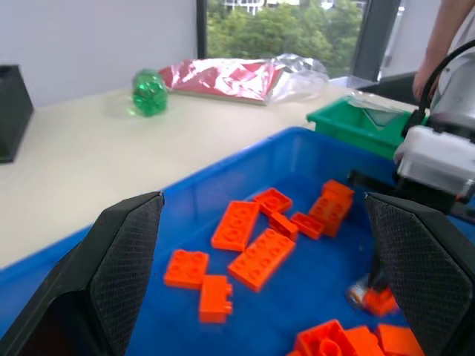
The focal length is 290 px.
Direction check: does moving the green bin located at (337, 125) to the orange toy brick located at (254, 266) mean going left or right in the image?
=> Left
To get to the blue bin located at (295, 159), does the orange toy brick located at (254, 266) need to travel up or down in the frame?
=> Up
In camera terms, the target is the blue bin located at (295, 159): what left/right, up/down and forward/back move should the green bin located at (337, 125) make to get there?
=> Left 0.040 m, down 0.036 m and forward 0.036 m
